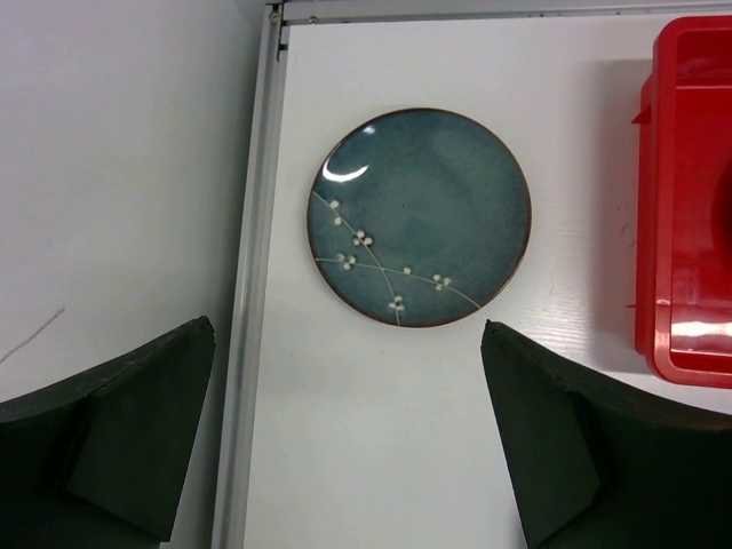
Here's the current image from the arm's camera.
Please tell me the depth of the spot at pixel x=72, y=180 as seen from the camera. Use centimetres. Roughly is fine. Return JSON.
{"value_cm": 34}

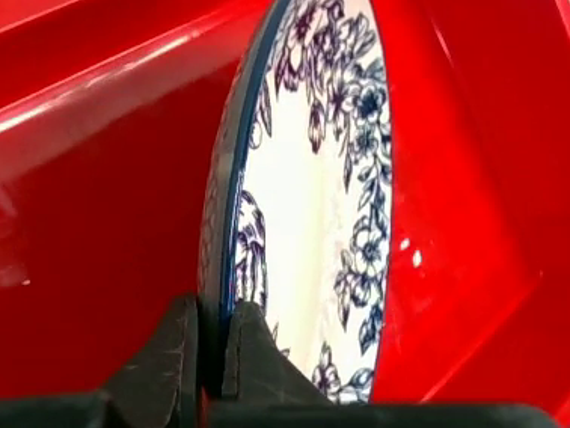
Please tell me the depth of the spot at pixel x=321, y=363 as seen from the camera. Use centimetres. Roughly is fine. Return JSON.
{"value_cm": 24}

